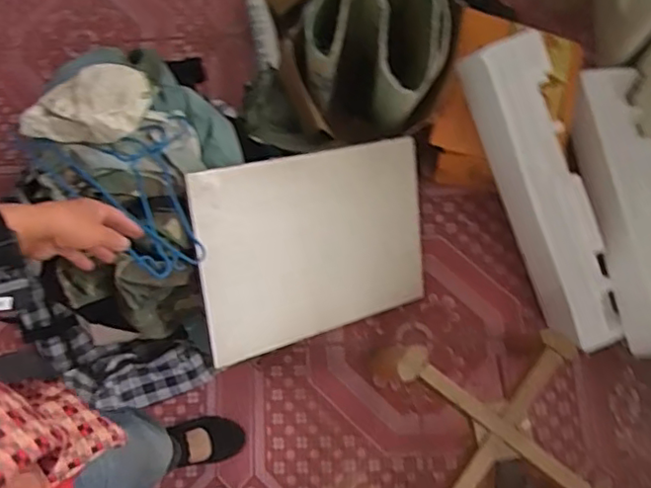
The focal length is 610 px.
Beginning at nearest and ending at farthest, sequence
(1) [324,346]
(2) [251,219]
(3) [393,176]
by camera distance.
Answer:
(2) [251,219] < (3) [393,176] < (1) [324,346]

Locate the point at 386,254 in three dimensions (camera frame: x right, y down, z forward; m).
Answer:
(0.123, 0.021, 1.229)

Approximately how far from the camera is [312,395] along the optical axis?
1.31m

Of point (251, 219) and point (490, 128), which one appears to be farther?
point (490, 128)

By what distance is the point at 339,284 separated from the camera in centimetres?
120.0

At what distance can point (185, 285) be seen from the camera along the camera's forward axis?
107.7 centimetres

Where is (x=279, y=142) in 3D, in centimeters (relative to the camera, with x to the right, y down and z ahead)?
(-9.9, -21.6, 129.1)

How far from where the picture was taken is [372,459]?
4.138 ft

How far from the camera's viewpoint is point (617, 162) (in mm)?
1278

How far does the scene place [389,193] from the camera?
1206 millimetres

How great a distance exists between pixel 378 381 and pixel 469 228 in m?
0.40

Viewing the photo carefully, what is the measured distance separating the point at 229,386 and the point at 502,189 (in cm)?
70.9

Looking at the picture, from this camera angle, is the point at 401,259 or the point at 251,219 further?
the point at 401,259

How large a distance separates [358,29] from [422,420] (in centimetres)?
80.7

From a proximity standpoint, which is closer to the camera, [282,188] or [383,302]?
[282,188]

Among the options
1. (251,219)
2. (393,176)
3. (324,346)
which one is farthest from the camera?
(324,346)

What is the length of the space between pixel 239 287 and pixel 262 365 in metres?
0.29

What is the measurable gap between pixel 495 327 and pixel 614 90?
586 mm

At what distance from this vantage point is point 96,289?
105.2 centimetres

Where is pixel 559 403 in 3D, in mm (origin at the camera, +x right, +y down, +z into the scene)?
(494, 337, 1297)

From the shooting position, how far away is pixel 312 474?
1.25 metres

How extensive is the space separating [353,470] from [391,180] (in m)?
0.60

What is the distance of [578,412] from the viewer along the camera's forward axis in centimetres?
128.3
